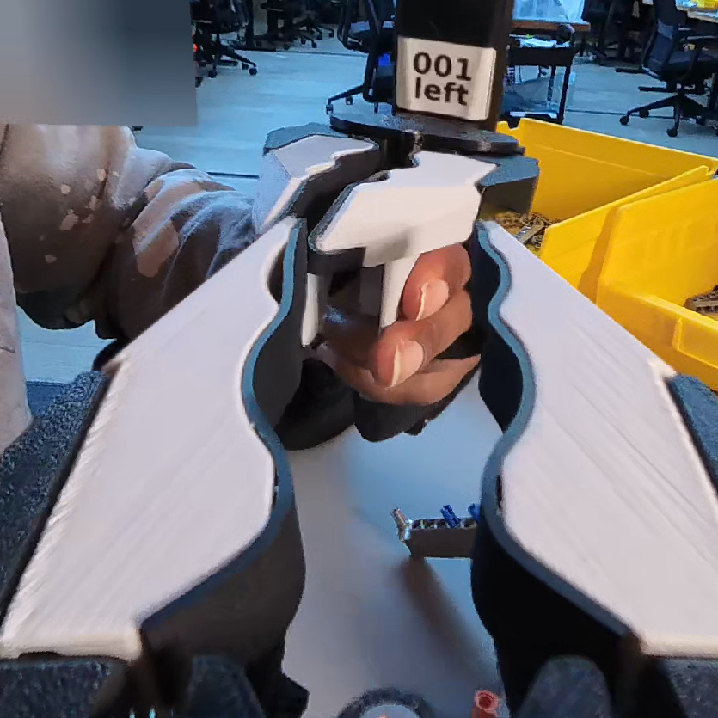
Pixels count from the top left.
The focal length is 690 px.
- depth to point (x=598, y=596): 3 inches
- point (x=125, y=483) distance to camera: 3 inches
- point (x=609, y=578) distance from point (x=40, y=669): 2 inches
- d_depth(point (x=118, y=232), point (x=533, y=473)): 14 inches
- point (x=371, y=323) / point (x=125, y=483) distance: 6 inches
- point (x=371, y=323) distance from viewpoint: 9 inches
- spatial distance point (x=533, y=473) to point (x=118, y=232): 16 inches
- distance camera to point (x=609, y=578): 3 inches
